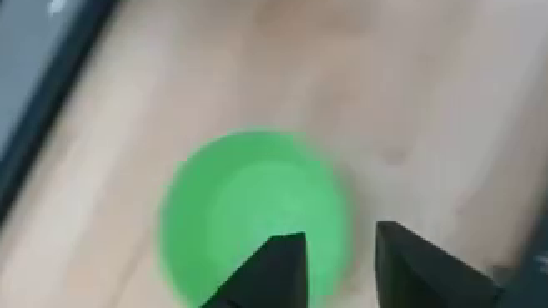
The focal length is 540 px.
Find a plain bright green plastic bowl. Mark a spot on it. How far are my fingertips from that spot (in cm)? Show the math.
Where the fingertips would meet: pixel (334, 241), depth: about 11.0 cm
Plain bright green plastic bowl: pixel (255, 190), depth: about 37.3 cm
Forward = object depth - fingertip depth = 37.3 - 11.0 = 26.3 cm
Right of the fingertips: about -3.0 cm
Down from the fingertips: about 1.1 cm
Straight-line distance = sqrt(forward^2 + right^2 + down^2) = sqrt(26.3^2 + (-3.0)^2 + 1.1^2) = 26.5 cm
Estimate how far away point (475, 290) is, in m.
0.07
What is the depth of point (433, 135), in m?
0.35
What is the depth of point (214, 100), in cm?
39.9
